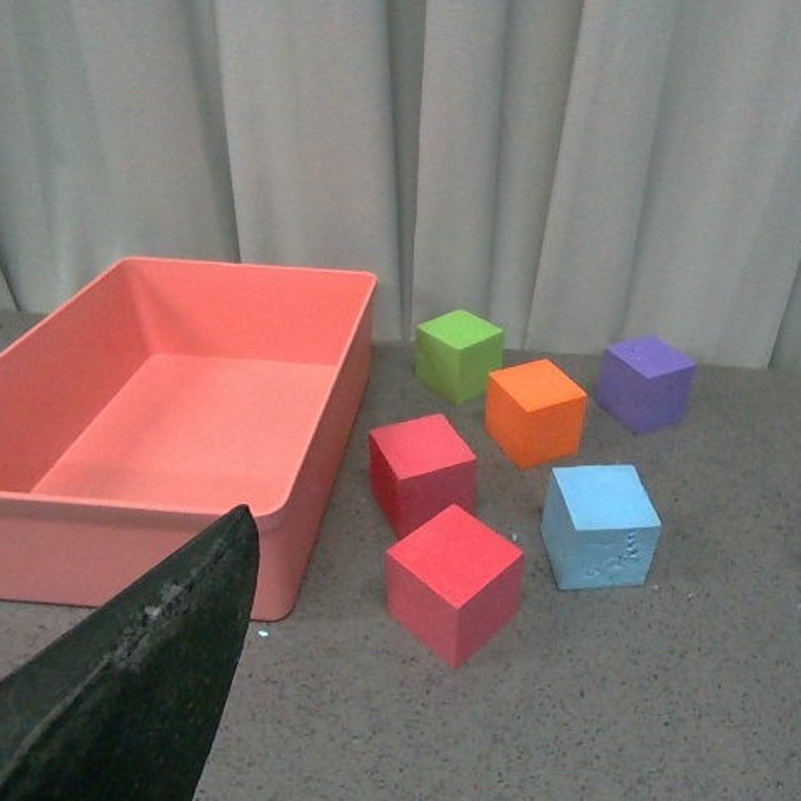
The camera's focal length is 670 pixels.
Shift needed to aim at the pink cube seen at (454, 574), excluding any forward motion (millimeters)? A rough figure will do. 18 to the left and 205 down
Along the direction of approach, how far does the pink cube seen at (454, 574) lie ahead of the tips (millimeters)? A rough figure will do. 204
